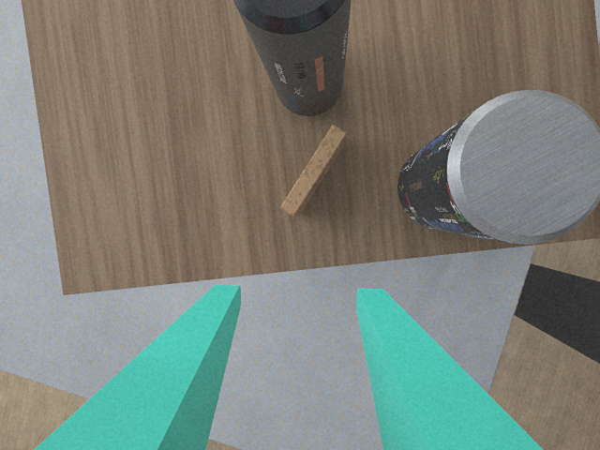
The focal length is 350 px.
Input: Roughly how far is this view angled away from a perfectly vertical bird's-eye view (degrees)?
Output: 6 deg
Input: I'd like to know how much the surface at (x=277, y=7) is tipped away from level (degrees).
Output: 0 deg
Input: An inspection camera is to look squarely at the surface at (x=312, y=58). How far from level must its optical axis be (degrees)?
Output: 0 deg
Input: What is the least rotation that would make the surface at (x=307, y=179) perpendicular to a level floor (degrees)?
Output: 90 deg
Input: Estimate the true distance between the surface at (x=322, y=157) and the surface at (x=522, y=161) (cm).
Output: 11.9 cm
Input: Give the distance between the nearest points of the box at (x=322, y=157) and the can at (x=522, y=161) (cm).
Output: 4.7 cm
